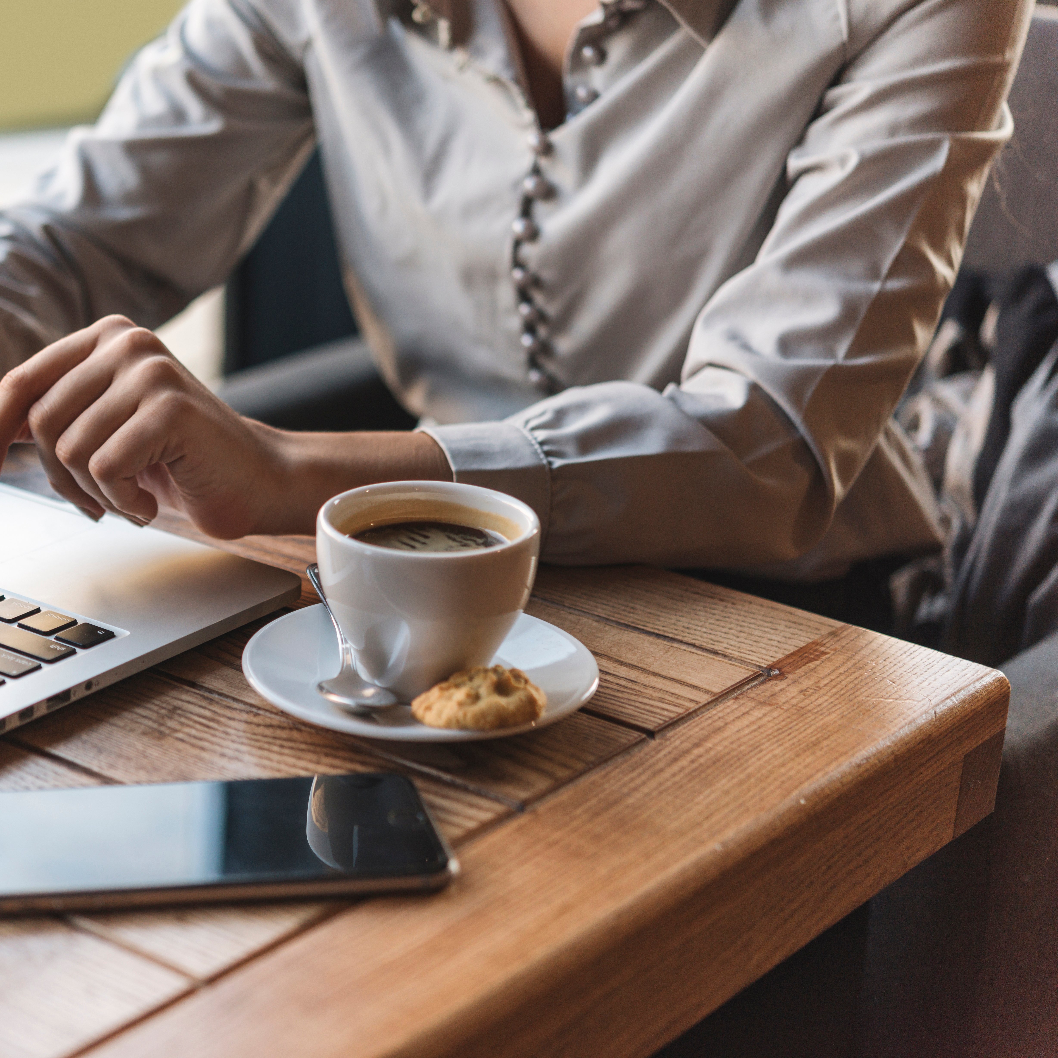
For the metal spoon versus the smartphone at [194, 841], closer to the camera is the smartphone.
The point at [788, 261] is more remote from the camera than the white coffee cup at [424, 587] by 24 centimetres.
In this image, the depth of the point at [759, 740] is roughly 73 centimetres.
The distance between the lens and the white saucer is 77 centimetres.
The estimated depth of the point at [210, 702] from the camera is 76 centimetres.
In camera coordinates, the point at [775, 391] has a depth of 92 centimetres.
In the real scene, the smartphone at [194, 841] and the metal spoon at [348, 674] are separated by 13 centimetres, point to point.
